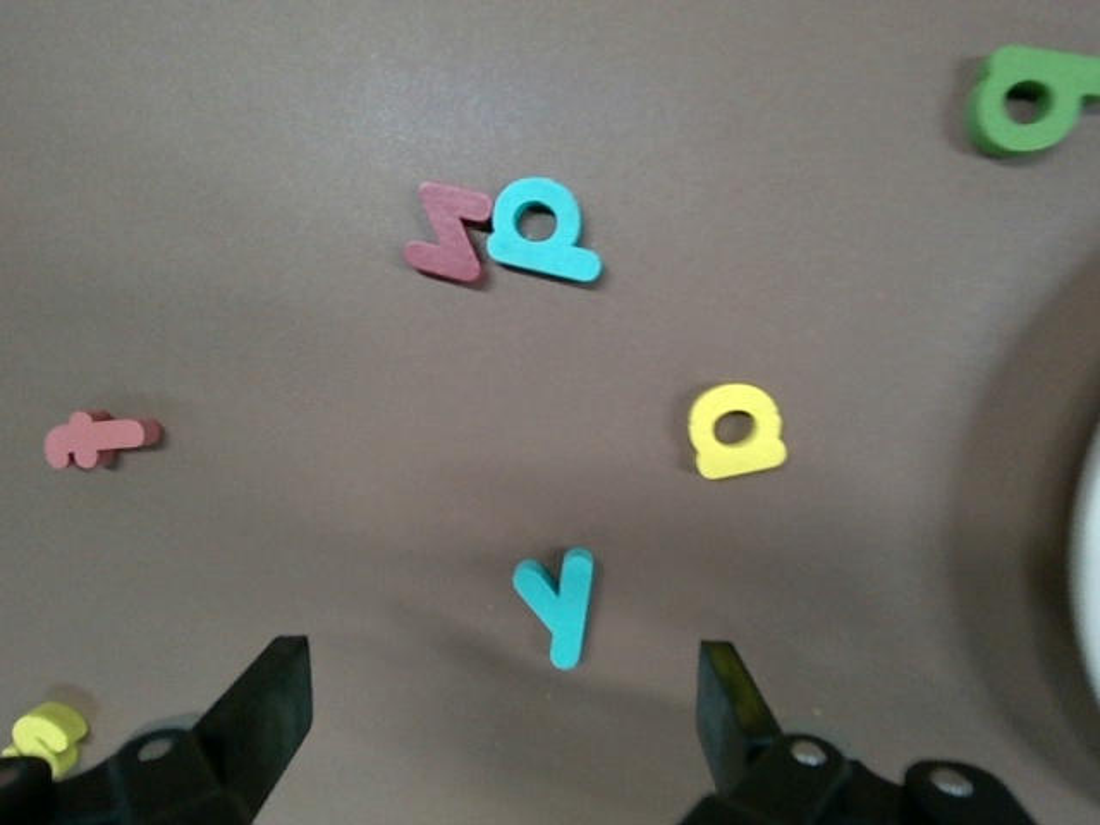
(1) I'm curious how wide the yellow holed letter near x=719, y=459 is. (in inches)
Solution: about 1.0 inches
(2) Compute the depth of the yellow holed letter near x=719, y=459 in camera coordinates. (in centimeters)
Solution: about 18.4 centimeters
